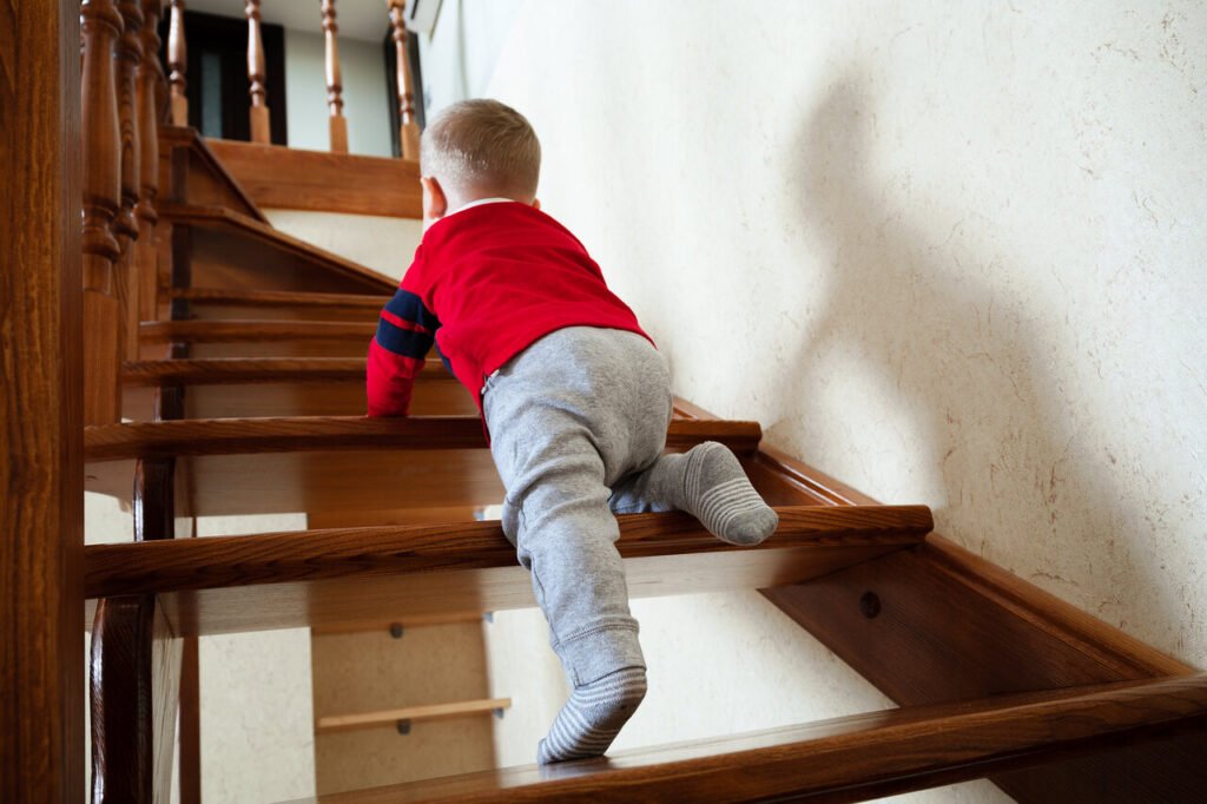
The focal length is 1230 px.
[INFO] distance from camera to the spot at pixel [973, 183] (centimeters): 122.3
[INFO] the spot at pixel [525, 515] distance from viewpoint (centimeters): 106.3
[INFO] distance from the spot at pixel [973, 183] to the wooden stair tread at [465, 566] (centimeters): 62.7
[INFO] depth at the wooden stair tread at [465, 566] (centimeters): 106.1
